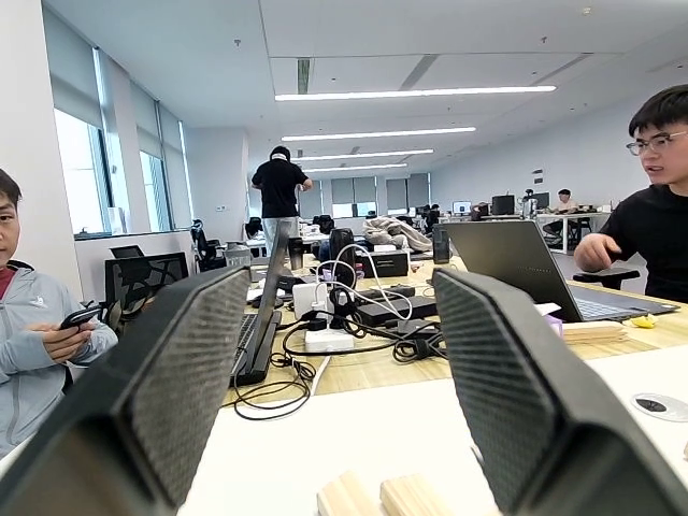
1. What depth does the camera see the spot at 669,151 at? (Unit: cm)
Its depth is about 85.0 centimeters.
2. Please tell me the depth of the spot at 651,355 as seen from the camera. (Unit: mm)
About 495 millimeters from the camera.
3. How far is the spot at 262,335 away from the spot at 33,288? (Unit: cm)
The distance is about 67.8 centimeters.
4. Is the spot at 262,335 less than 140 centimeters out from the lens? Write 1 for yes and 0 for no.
1
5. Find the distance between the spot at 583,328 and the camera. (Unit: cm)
Roughly 57.6 centimeters from the viewpoint.
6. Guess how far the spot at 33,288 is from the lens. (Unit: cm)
The depth is 83.1 centimeters.
